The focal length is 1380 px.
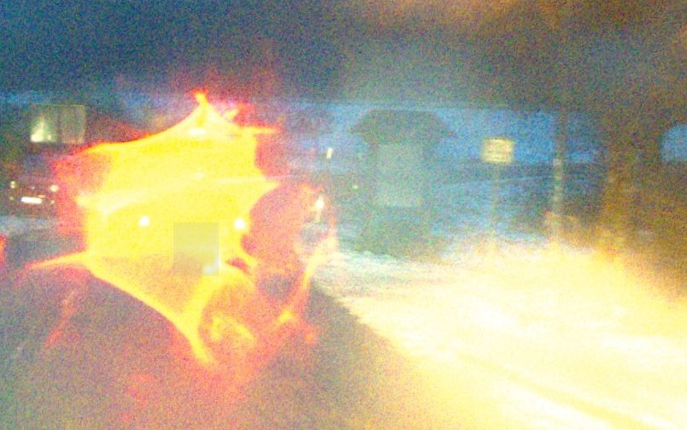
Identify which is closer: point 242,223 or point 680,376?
point 680,376

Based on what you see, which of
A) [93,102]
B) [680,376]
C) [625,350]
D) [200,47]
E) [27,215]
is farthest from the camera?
[200,47]

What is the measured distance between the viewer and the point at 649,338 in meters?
12.3

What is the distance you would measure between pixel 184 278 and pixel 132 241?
82 centimetres

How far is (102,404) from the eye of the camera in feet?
31.9

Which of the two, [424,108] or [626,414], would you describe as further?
[424,108]

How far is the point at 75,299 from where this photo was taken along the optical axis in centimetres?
1758

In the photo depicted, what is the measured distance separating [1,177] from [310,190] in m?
10.3

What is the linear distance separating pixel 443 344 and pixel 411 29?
924cm

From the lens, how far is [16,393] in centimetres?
992

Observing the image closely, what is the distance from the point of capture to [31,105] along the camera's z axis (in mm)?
46347

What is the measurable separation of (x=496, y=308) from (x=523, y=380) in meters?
6.90

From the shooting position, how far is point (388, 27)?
20.9m

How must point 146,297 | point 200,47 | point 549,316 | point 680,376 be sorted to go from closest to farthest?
point 680,376, point 549,316, point 146,297, point 200,47

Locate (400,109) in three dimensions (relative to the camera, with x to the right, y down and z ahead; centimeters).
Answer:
(115, -205, 2818)

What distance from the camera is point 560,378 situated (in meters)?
10.4

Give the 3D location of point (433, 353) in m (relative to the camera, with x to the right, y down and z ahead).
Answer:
(0.84, 1.23, 12.95)

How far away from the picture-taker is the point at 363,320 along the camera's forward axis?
15942 mm

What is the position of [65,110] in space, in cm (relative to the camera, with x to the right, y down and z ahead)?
(-945, -336, 4632)

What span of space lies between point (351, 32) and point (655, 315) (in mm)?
7295

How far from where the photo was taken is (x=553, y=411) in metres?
9.71

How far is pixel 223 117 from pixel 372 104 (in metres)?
40.6

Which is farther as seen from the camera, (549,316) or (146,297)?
(146,297)
